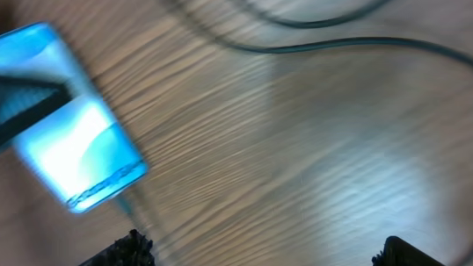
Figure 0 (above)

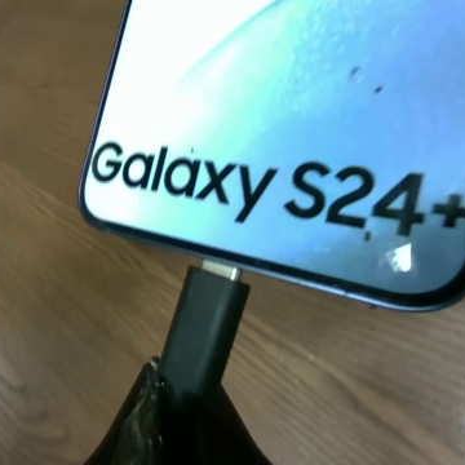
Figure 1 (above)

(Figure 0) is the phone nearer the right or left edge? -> left
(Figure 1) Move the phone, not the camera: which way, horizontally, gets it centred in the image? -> left
